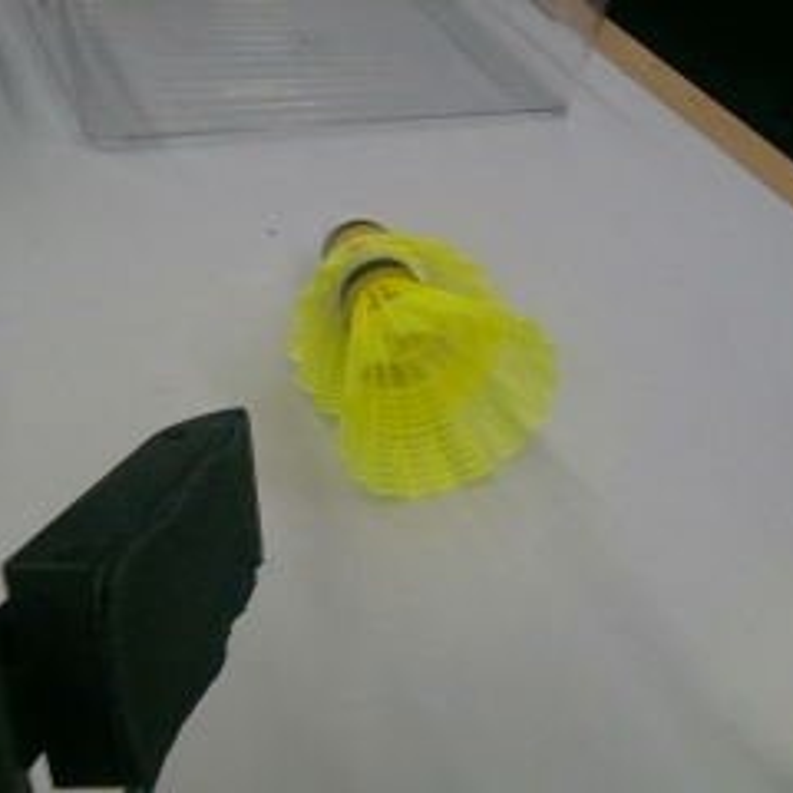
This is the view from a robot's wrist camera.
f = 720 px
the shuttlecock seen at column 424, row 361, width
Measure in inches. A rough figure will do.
The physical width of the shuttlecock seen at column 424, row 361 comes out to 3 inches.
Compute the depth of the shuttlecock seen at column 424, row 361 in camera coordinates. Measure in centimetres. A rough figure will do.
In this image, the depth of the shuttlecock seen at column 424, row 361 is roughly 23 centimetres.
